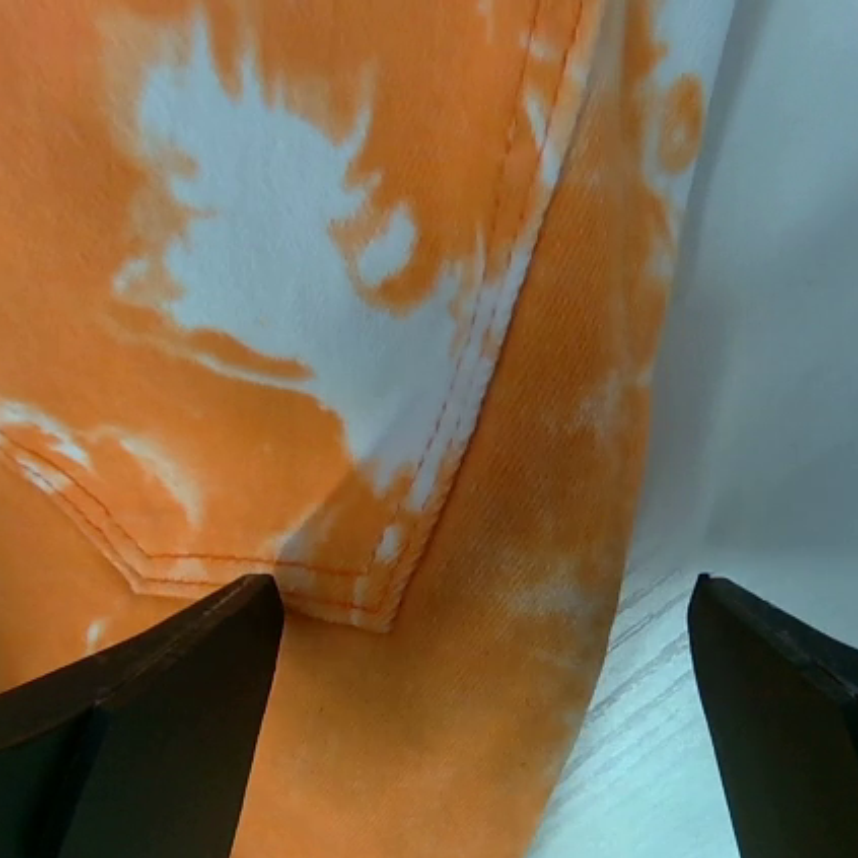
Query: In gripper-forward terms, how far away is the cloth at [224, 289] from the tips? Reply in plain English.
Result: I'd say 2.3 centimetres.
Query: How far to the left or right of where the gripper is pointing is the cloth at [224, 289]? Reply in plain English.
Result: 4.0 centimetres left, approximately.
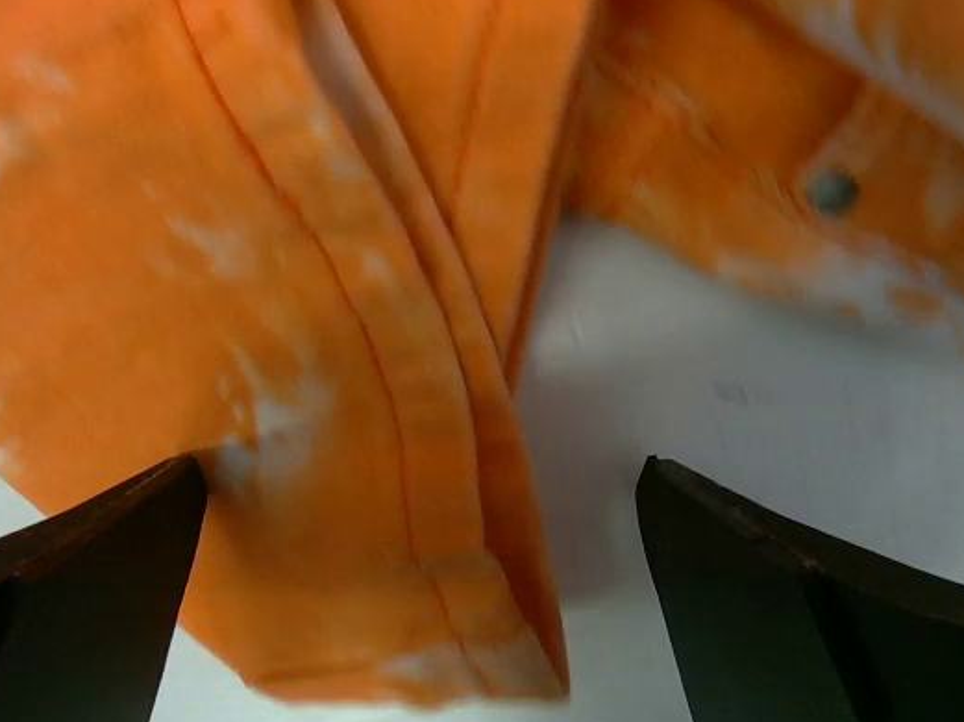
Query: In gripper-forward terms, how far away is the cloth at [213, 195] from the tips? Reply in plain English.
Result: I'd say 2.8 centimetres.
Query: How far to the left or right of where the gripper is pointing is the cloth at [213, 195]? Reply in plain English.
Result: 3.7 centimetres left, approximately.
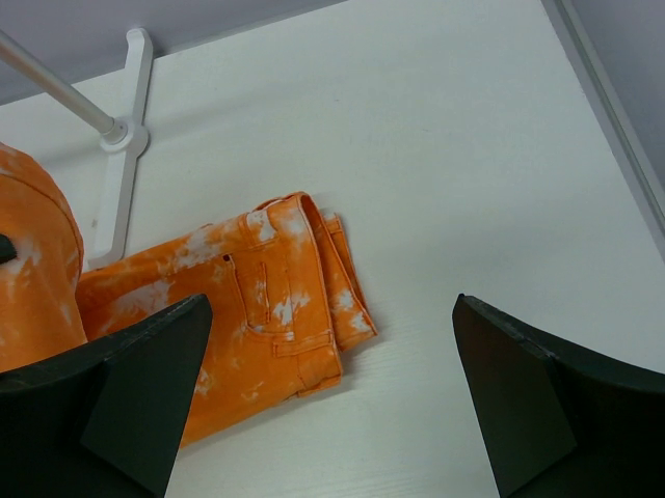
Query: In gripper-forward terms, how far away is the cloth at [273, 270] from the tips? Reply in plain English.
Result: I'd say 17.8 centimetres.
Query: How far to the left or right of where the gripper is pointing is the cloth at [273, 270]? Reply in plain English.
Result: 5.8 centimetres left, approximately.
